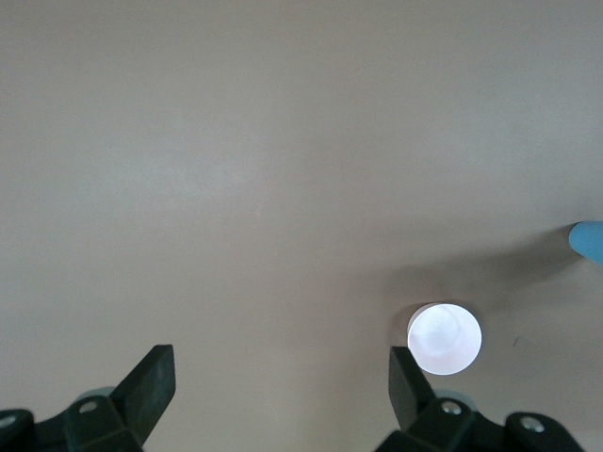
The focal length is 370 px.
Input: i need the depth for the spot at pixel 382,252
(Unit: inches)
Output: 24.3 inches
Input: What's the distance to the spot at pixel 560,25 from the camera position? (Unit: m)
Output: 0.577 metres
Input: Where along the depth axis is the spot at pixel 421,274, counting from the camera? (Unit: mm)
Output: 621 millimetres
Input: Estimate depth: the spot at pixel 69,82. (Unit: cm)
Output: 59.7 centimetres
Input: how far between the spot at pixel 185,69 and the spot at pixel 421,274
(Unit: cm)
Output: 52.0 centimetres
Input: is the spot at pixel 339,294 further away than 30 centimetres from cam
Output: Yep
